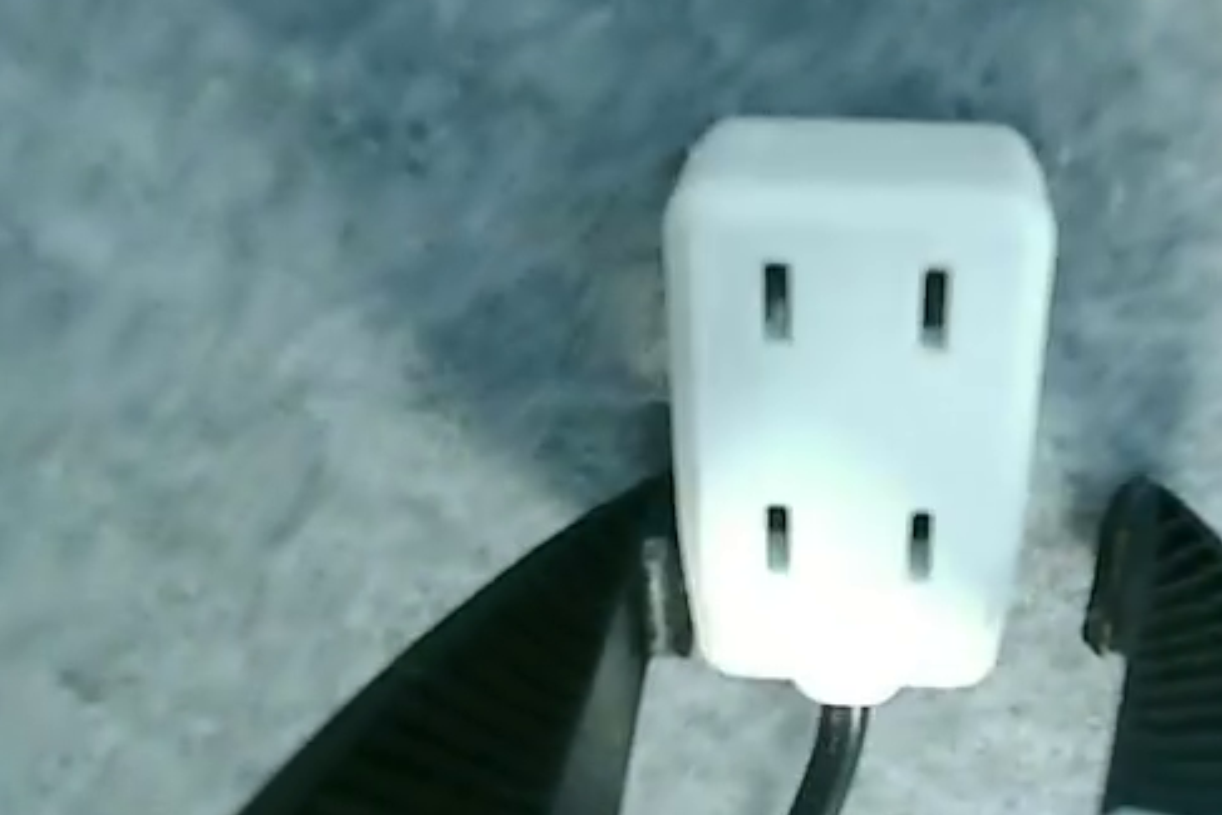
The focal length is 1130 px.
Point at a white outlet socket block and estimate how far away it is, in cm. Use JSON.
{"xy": [859, 264], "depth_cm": 9.3}
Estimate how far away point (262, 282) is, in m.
0.113
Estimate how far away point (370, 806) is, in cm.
8.1
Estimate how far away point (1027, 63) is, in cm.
10.8
